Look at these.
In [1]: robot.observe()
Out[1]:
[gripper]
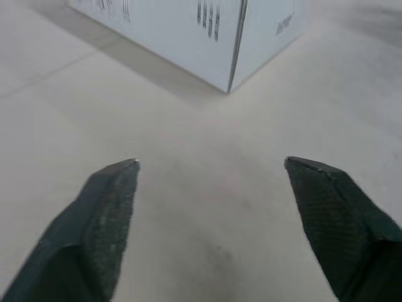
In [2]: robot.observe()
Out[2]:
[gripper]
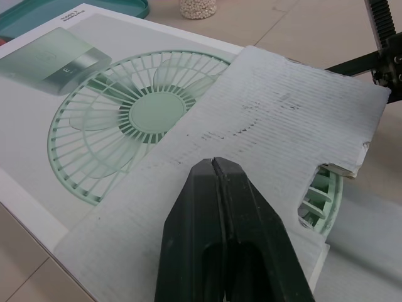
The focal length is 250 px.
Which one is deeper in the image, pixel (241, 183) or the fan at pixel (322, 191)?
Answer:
The fan at pixel (322, 191).
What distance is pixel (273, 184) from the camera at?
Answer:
0.100m.
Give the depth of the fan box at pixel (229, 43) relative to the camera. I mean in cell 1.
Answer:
0.187m.
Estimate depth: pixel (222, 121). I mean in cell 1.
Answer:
0.198m.
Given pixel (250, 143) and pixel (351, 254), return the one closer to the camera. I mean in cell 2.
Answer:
Pixel (250, 143).
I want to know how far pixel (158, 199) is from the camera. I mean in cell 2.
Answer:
0.098m.
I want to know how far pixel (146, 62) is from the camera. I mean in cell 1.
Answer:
0.245m.
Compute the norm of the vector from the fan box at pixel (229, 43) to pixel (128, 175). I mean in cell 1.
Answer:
0.142m.
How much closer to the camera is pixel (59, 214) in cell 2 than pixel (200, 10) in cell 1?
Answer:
0.086m.
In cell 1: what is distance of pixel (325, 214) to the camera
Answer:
0.073m.
